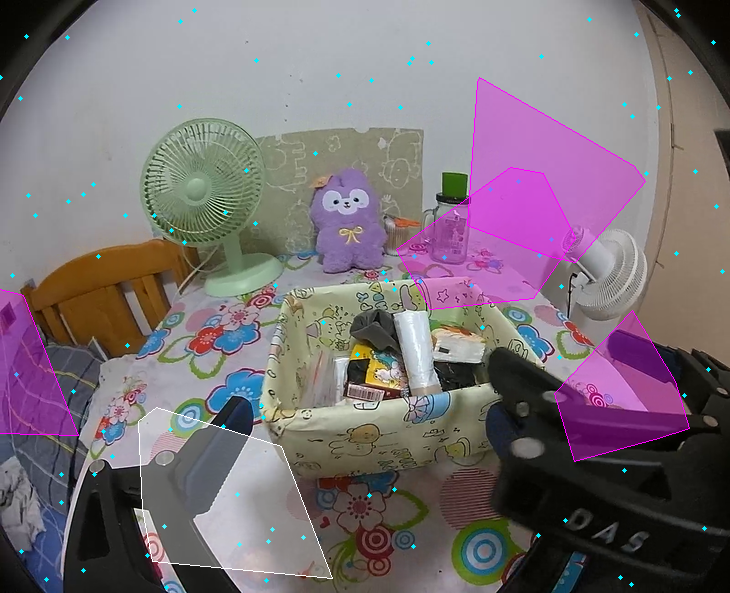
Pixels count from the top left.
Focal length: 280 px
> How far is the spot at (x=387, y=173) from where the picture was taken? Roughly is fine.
57 centimeters.
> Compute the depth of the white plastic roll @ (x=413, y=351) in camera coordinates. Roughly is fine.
22 centimeters.
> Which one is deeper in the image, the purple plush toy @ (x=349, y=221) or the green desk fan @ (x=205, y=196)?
The purple plush toy.
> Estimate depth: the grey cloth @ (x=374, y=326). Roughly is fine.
24 centimeters.
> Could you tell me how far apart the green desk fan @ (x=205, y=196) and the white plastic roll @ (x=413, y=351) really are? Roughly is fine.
36 centimeters.
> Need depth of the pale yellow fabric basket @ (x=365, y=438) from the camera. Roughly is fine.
16 centimeters.
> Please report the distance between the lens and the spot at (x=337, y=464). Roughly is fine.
18 centimeters.
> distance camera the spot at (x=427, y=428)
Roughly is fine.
17 centimeters.
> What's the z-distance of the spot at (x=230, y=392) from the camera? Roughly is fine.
29 centimeters.
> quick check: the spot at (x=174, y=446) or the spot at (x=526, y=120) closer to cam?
The spot at (x=174, y=446).
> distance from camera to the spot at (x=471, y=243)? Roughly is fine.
66 centimeters.
